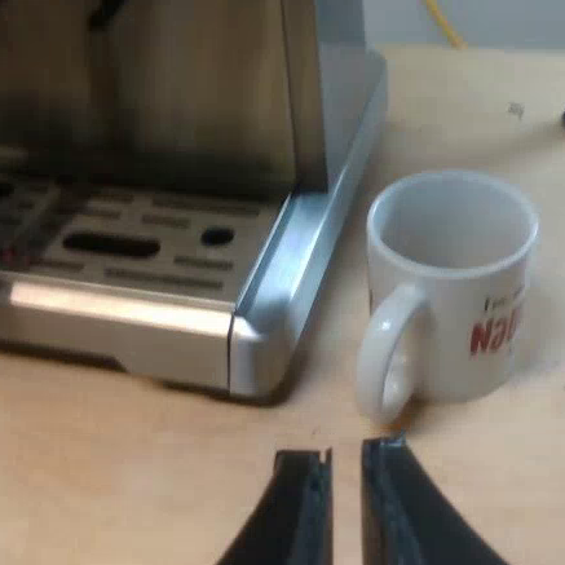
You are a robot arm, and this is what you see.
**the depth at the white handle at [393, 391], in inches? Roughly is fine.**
Estimated at 15 in.

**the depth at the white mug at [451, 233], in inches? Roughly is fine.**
Estimated at 17 in.

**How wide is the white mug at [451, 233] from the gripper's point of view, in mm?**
Just about 73 mm.

